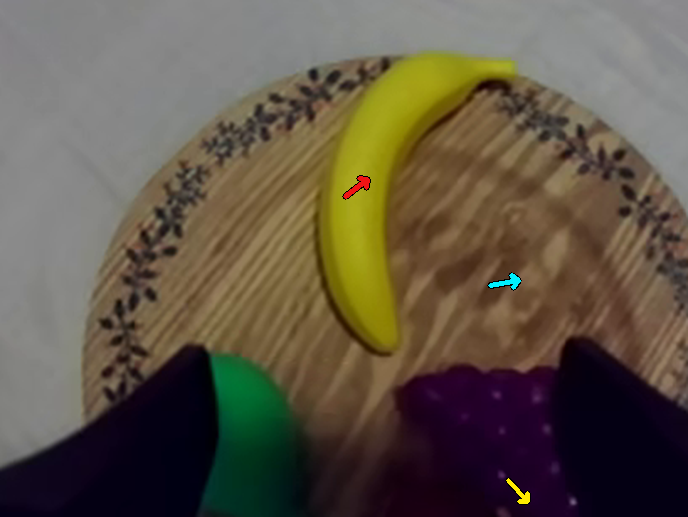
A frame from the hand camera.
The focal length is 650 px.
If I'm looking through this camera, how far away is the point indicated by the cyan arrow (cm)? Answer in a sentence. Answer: The distance between the camera and the point indicated by the cyan arrow comes out to 31.7 centimetres.
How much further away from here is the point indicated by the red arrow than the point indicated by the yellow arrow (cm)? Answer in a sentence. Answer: The range offset of the point indicated by the red arrow beyond the point indicated by the yellow arrow is 5.4 centimetres.
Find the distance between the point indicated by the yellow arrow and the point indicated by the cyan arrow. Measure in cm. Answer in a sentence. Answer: The point indicated by the yellow arrow and the point indicated by the cyan arrow are 11.1 centimetres apart.
